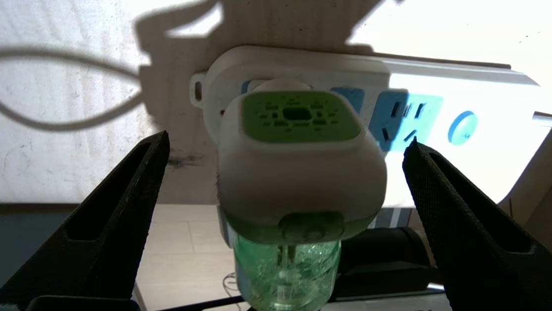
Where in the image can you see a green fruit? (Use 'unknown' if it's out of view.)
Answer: unknown
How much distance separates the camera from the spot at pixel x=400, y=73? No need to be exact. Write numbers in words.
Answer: sixteen centimetres
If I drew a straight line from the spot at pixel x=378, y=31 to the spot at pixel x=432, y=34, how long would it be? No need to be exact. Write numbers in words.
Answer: three centimetres
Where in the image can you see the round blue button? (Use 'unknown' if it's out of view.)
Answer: x=462, y=126
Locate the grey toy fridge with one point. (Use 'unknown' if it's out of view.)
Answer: unknown
